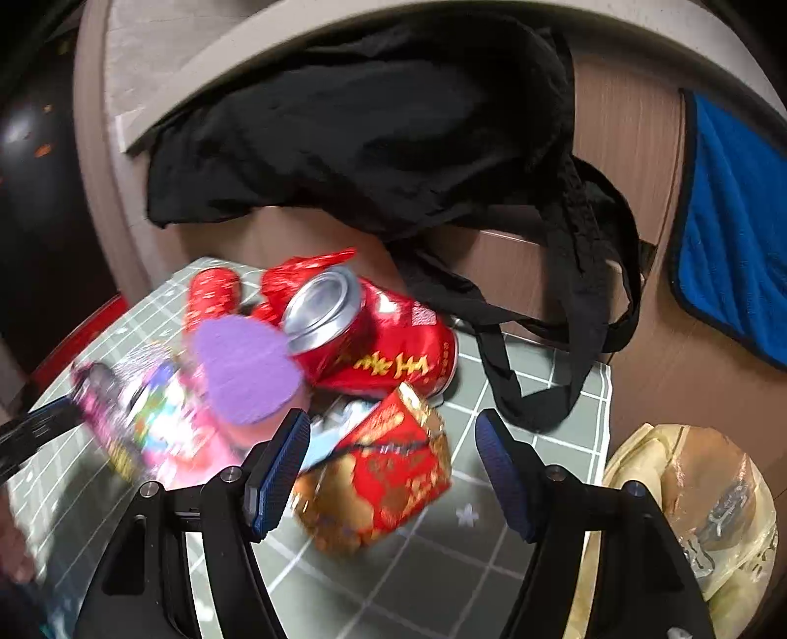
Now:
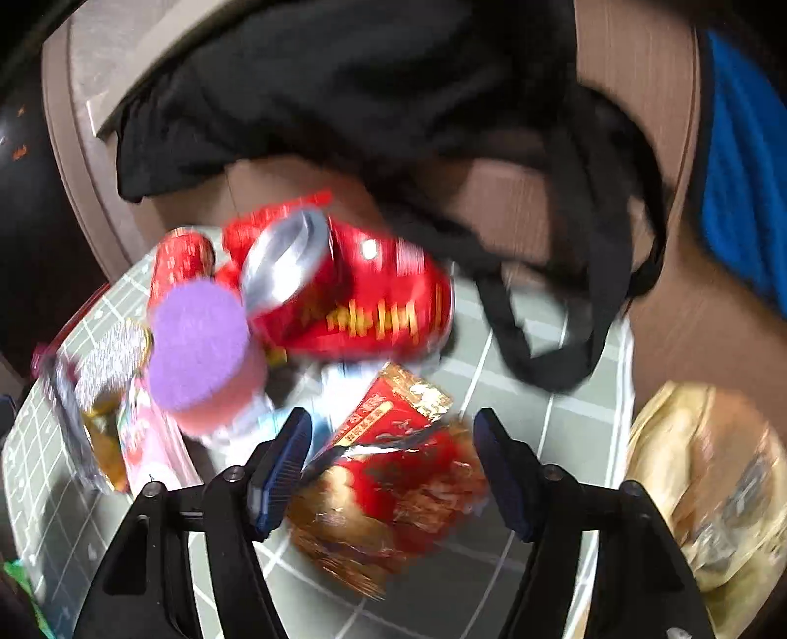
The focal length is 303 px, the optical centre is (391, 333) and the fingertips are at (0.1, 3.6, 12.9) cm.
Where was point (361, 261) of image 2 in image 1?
[383, 315]
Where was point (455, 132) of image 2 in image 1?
[465, 205]
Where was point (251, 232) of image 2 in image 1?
[286, 280]
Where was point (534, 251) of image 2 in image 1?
[529, 310]
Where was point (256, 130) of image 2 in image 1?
[288, 181]
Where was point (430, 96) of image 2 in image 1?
[445, 172]
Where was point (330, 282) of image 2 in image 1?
[359, 332]
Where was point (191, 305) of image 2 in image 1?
[234, 339]
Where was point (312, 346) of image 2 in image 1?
[341, 384]
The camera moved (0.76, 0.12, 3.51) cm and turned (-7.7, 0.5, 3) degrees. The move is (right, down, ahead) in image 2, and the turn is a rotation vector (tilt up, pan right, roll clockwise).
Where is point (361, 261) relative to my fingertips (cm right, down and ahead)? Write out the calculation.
Same point in image 1: (383, 315)
Lens distortion: small
Corrected for the turn = (383, 315) rotated by (7.7, -0.5, -3) degrees = (378, 274)
Parallax in x = 378 - 361 = 17 px
Pixels from centre = 378 - 391 = -13 px
Depth = (focal length * move right - pixels from centre * move ahead) / parallax = (303 * 0.76 - (-13) * 3.51) / 17 = (230.28 - (-45.63)) / 17 = 275.91 / 17 = 16.2 cm
Right of the camera = (x - centre x) * depth / focal length = (361 - 391) * 16.2 / 303 = -1.6 cm
Down from the camera = (y - centre y) * depth / focal length = (261 - 333) * 16.2 / 303 = -3.8 cm
Offset = (right, down, depth) - fingertips = (-1.6, -3.8, 16.2) - (0.1, 3.6, 12.9) = (-1.7, -7.4, 3.3) cm
Between the fingers? no
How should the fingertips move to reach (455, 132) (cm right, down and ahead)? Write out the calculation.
Same point in image 1: (465, 205)
Lens distortion: too large to triangulate
Depth by eye: about 15.7 cm
Right of the camera: about 4.0 cm
Down from the camera: about -12.6 cm
Offset = (right, down, depth) - fingertips = (4.0, -12.6, 15.7) - (0.1, 3.6, 12.9) = (3.9, -16.2, 2.8) cm
Between the fingers? no
